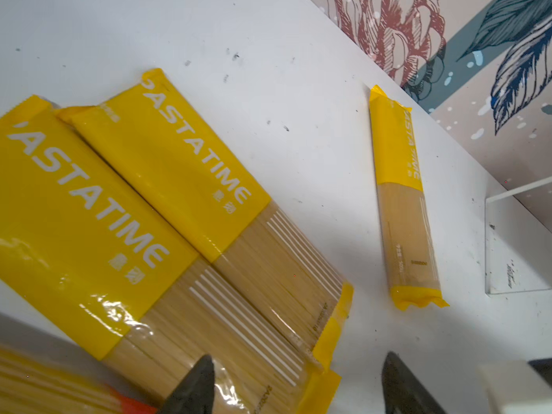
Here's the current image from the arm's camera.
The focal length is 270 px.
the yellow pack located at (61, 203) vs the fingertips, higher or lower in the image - Higher
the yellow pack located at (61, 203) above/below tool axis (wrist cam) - Up by 0.7 in
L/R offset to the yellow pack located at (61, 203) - Left by 5.7 in
